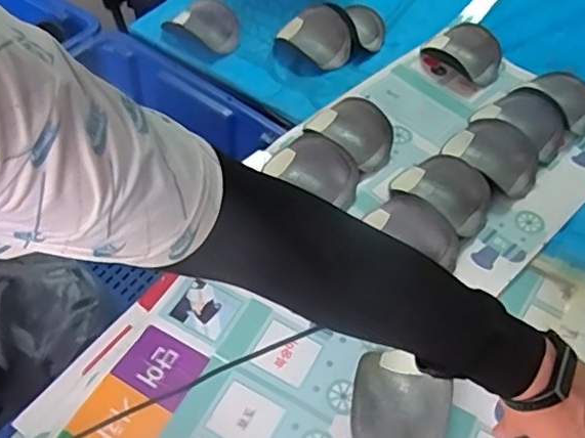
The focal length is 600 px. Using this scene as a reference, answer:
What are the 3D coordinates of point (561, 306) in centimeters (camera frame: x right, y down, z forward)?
(34.6, 11.3, 76.5)

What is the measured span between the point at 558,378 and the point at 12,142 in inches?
16.99

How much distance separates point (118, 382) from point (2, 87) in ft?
1.582

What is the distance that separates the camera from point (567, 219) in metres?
0.840

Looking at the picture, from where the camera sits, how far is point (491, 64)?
1042mm

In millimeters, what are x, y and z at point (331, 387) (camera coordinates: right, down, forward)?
(44, 191, 676)

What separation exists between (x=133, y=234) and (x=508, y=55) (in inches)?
37.28

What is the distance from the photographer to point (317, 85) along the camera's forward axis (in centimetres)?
101.6

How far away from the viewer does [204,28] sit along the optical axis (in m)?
1.084

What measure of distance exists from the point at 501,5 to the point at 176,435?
106.6 centimetres

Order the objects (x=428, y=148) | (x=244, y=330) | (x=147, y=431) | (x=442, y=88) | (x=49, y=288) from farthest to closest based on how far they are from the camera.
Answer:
1. (x=442, y=88)
2. (x=428, y=148)
3. (x=49, y=288)
4. (x=244, y=330)
5. (x=147, y=431)

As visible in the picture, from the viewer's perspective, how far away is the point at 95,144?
0.965 feet

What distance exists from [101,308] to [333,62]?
56.2cm

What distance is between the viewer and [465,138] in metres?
0.920

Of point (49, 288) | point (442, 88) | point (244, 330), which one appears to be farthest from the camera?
point (442, 88)

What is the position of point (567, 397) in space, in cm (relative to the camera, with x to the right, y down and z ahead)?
(22.5, 14.6, 48.7)

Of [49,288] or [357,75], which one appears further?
[357,75]

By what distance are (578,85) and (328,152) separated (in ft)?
1.496

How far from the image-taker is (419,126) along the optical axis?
3.113ft

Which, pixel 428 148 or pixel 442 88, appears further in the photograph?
pixel 442 88

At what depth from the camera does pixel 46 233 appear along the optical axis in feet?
1.053

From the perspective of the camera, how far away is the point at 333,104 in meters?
0.941

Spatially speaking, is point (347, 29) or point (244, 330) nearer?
point (244, 330)
